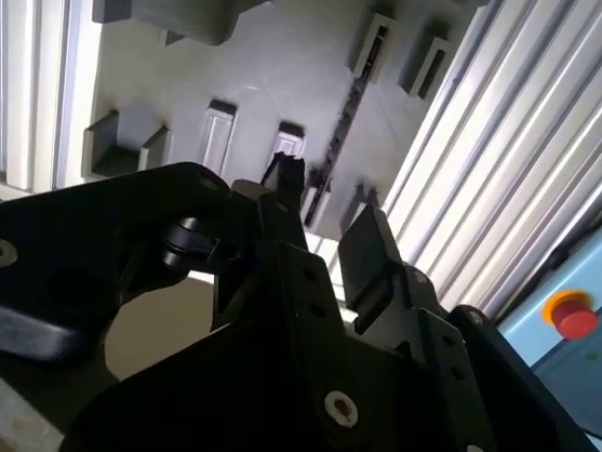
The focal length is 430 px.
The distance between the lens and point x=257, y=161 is 29.7 centimeters.
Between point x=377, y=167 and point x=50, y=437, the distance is 26.5 centimeters.
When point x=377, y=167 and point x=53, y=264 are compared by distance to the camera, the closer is point x=53, y=264.
